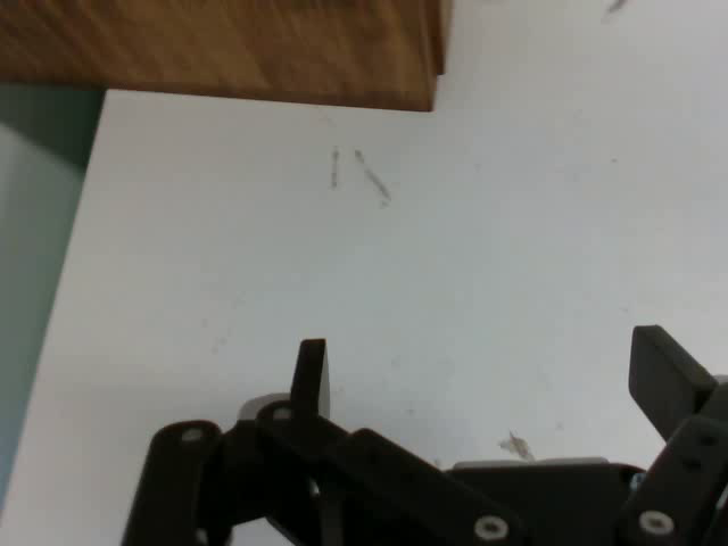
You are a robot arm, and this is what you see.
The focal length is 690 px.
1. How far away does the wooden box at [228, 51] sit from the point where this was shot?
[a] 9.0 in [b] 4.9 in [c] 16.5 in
c
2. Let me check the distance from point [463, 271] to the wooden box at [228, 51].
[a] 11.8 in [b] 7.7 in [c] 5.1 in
b
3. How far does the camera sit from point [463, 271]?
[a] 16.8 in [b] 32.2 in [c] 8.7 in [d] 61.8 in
a
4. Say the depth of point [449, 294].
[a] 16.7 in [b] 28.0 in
a
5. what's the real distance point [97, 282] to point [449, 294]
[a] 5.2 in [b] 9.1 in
b
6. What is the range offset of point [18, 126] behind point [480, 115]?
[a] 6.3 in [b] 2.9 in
b
